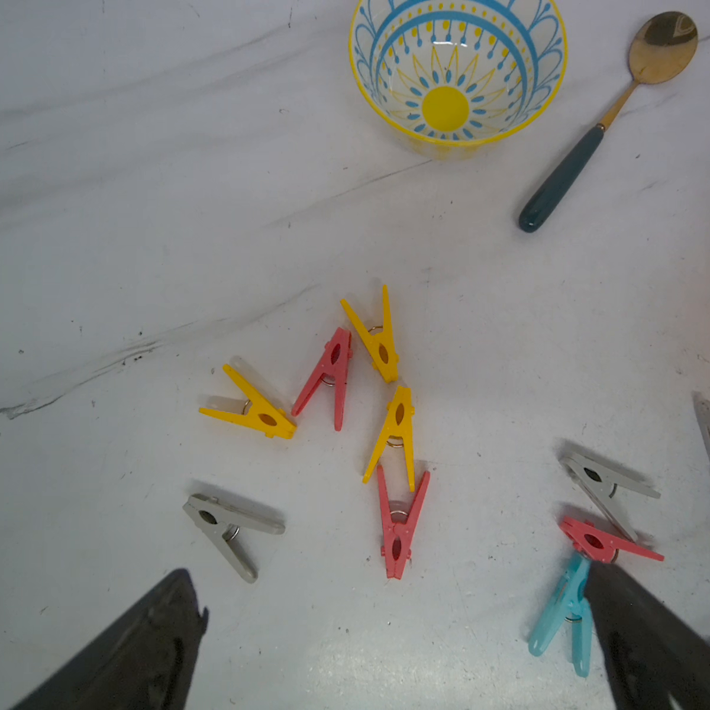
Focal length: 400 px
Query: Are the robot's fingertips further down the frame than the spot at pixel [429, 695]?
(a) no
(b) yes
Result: a
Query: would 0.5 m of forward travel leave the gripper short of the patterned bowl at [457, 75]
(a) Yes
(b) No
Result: b
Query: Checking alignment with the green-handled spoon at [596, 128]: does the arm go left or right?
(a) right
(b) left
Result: a
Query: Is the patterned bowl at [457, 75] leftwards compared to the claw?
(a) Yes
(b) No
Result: b
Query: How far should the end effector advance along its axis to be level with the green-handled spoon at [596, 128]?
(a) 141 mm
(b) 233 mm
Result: b
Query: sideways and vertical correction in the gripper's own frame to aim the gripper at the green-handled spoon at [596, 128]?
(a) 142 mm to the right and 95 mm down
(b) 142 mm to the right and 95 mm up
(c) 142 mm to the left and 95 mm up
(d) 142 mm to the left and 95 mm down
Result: b
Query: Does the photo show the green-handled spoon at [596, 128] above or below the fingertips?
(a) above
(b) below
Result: a
